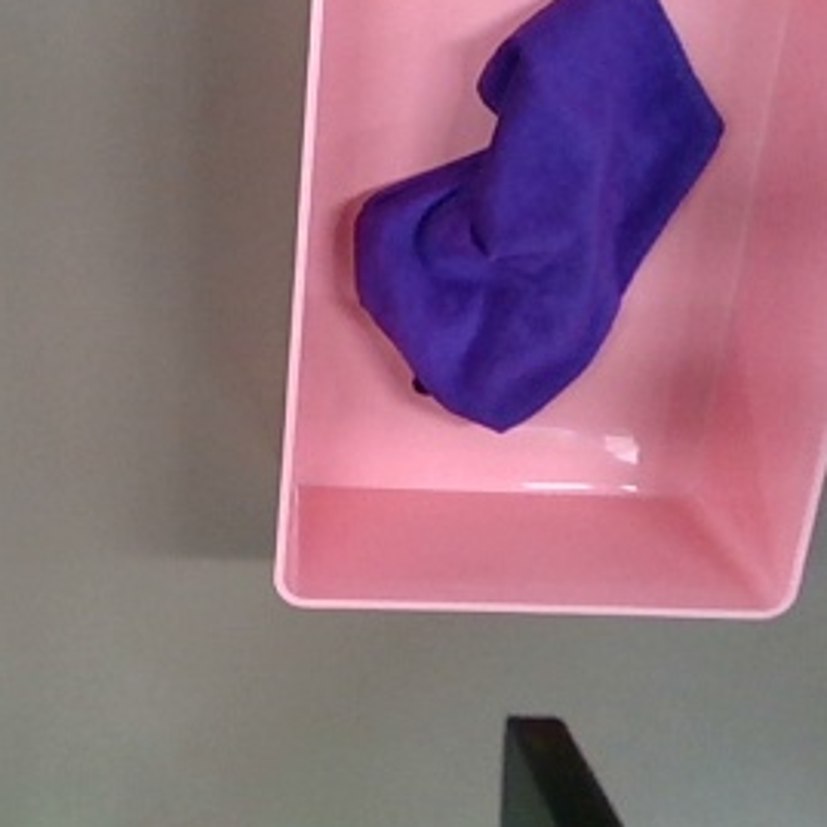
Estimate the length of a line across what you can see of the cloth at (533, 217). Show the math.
Real size ≈ 19.4 cm
Opposite edges: (409, 362), (682, 45)
Apparent size = √((682 − 409)² + (362 − 45)²) = 418 px
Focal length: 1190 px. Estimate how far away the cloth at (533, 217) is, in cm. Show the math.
Distance from the camera = focal length × real size ÷ apparent size = 1190 × 19.4 ÷ 418 = 55.2 cm
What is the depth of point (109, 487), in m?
0.628
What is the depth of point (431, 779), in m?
0.696
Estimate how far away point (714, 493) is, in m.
0.612
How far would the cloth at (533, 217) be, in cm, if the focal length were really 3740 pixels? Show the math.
Distance from the camera = focal length × real size ÷ apparent size = 3740 × 19.4 ÷ 418 = 173.6 cm
